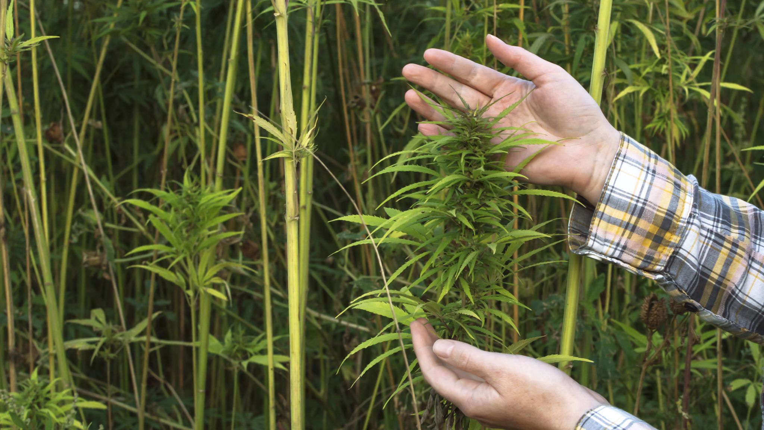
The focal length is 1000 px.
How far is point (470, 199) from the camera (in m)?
0.719
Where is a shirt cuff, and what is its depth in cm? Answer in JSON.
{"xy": [634, 212], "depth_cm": 84.0}
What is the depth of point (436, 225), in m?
0.741
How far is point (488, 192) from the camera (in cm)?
72.3
